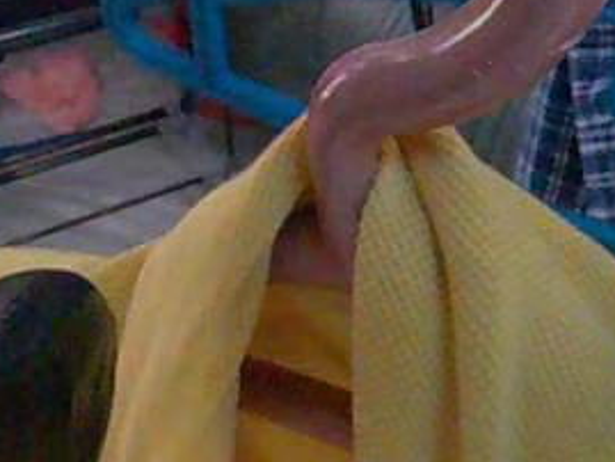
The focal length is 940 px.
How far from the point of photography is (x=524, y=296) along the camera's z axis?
0.278ft

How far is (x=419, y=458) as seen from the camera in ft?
0.289

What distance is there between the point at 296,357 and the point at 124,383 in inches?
0.77

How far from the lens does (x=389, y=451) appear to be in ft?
0.290

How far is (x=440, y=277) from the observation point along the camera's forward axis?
0.279ft

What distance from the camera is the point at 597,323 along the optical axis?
3.53 inches

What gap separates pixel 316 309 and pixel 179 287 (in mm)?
15

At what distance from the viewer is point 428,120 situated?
0.080 metres

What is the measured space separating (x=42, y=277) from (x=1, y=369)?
1.7cm

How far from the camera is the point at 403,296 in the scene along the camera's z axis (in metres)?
0.084

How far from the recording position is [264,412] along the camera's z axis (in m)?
0.109

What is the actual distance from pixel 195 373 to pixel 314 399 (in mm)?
16

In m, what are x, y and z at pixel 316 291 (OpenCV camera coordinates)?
(0.001, 0.006, 0.096)

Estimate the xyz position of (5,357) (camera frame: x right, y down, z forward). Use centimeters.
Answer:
(-2.4, 1.0, 7.6)

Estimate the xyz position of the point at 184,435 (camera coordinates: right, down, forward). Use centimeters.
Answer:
(-1.3, 2.3, 10.2)

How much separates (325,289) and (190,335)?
0.015 meters

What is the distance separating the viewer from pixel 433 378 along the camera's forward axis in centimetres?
8.6
